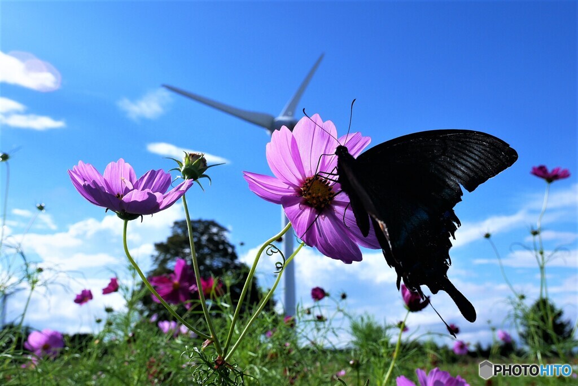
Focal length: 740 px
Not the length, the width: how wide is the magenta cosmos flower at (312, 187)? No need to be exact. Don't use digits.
seven centimetres
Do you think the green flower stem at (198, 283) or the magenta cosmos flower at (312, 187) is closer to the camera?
the green flower stem
